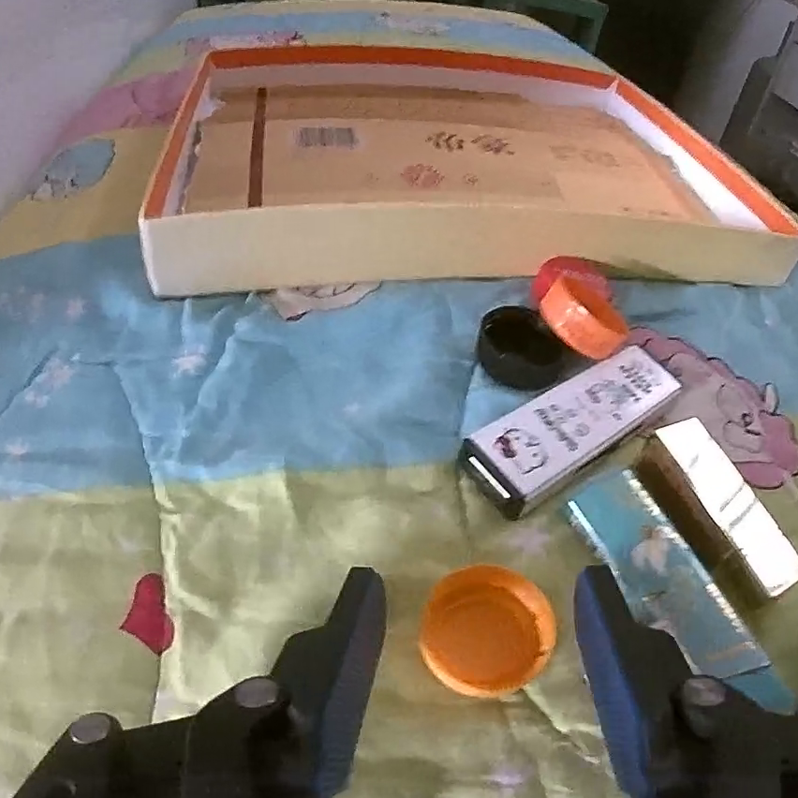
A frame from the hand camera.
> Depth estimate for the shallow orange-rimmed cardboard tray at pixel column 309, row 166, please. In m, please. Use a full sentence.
From the lens, the shallow orange-rimmed cardboard tray at pixel column 309, row 166 is about 0.241 meters away.
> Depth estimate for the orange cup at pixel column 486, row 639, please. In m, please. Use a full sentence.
From the lens, the orange cup at pixel column 486, row 639 is about 0.125 meters away.
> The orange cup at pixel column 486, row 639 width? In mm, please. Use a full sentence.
For the orange cup at pixel column 486, row 639, the width is 30 millimeters.
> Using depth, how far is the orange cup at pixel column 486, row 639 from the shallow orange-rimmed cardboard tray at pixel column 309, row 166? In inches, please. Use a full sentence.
Measured in 3D, the distance from the orange cup at pixel column 486, row 639 to the shallow orange-rimmed cardboard tray at pixel column 309, row 166 is 8.8 inches.
